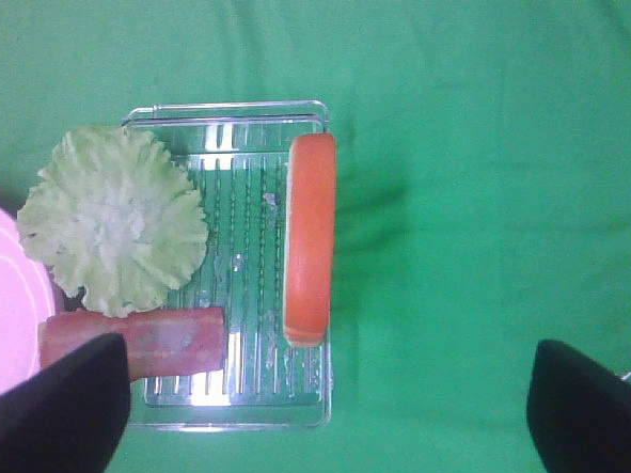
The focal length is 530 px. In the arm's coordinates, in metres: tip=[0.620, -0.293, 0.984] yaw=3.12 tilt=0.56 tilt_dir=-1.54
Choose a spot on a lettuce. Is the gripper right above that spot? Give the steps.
Lettuce: at (113, 218)
Going straight down, the gripper lands at: (335, 352)
Gap right in the picture ≈ -0.133 m
Gap up in the picture ≈ 0.079 m
Picture right, in the arm's axes = (cos(yaw), sin(yaw)) = (cos(3.12), sin(3.12)) = (-1.000, 0.022)
Picture up, in the arm's axes = (-sin(yaw), cos(yaw)) = (-0.022, -1.000)
Move = gap right × picture right + gap up × picture up = -0.133 × (-1.000, 0.022) + 0.079 × (-0.022, -1.000) = (0.131, -0.082) m
Goal = tip + move = (0.620, -0.293) + (0.131, -0.082) = (0.751, -0.375) m
Distance to move = √(0.131² + (-0.082)²) = 0.155 m
Lined up (within 0.02 m)? 0.155 ≥ 0.02, so no
